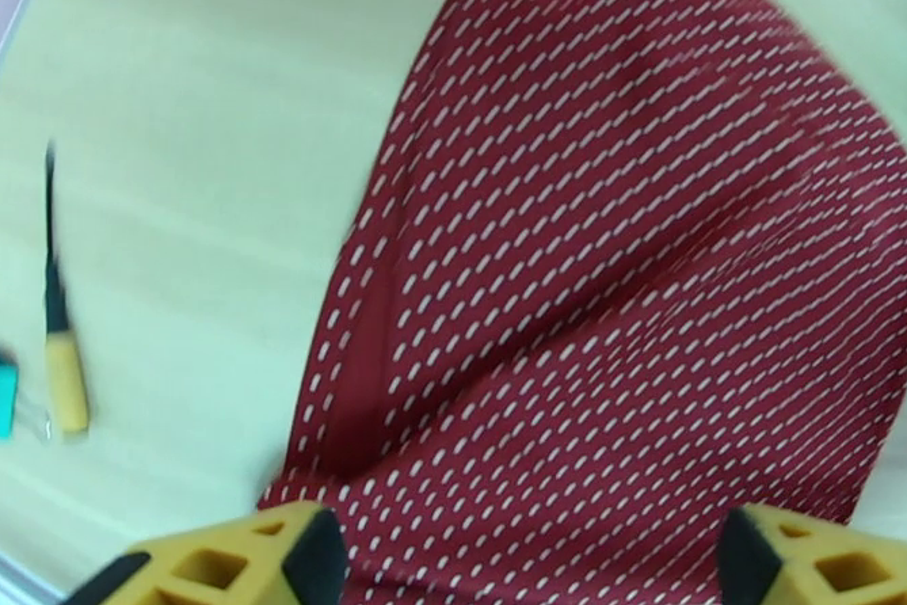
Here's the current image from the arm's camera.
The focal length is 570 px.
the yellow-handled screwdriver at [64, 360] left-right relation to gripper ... Left.
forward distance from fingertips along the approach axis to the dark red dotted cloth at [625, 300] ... 200 mm.
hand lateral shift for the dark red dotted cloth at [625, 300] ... Right 53 mm.
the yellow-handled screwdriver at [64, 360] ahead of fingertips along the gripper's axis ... 111 mm.
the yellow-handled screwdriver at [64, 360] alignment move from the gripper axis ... Left 244 mm and down 62 mm.
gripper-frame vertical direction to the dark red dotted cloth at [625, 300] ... Down.
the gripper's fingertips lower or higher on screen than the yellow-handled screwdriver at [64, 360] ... Lower.
